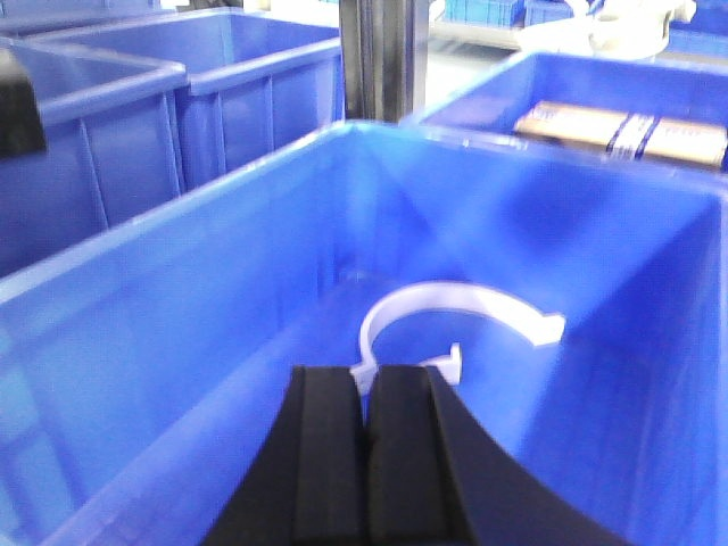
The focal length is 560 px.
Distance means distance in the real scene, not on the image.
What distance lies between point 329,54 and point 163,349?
0.566 metres

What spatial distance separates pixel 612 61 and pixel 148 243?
72.9 cm

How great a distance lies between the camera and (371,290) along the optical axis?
558mm

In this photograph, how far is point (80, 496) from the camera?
1.130 ft

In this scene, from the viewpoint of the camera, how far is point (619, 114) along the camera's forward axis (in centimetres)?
79.3

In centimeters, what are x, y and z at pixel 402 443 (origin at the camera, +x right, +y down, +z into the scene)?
(0.7, 3.1, 9.3)

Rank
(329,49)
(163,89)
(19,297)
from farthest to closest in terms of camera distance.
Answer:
(329,49)
(163,89)
(19,297)

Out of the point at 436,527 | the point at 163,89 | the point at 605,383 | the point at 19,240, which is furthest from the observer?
the point at 163,89

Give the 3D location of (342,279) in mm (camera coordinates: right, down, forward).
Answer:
(-18, 22, 569)

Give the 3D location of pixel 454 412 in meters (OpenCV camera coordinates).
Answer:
(0.016, 0.027, 0.098)

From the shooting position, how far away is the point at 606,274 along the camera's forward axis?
0.455 metres

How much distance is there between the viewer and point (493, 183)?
1.549 ft

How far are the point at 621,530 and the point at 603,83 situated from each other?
66.2 cm

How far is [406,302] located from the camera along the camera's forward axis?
517mm

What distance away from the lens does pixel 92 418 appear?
0.334m

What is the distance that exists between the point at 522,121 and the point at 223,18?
582mm

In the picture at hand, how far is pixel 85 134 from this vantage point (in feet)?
1.698

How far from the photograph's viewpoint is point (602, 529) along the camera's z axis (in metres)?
0.069

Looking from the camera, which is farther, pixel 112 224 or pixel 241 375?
pixel 112 224

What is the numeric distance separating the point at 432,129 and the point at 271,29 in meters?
0.607

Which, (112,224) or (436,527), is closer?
(436,527)

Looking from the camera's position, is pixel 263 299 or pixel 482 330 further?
pixel 482 330

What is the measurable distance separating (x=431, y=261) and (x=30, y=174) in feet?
1.185
